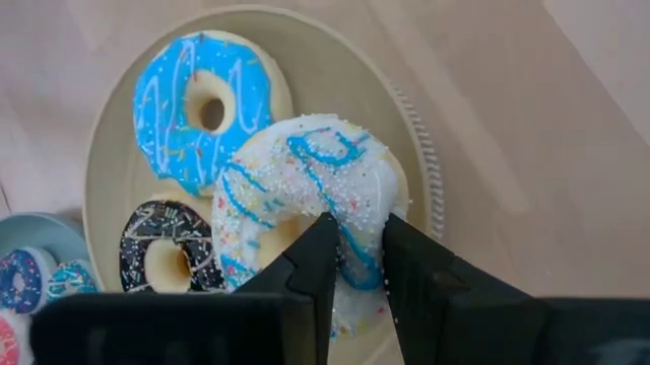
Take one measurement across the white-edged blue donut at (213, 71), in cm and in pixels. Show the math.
Real span ≈ 7.8 cm
Edges: (147, 158), (261, 49)
Span in pixels = sqrt((261 - 147)^2 + (158 - 49)^2) = 158 px
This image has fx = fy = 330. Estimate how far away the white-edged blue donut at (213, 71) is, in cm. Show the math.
Distance from the camera = focal length * real span / span in pixels = 330 * 7.8 / 158 = 16.3 cm
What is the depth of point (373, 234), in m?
0.103
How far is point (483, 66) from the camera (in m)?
0.155
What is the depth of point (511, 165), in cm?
15.2
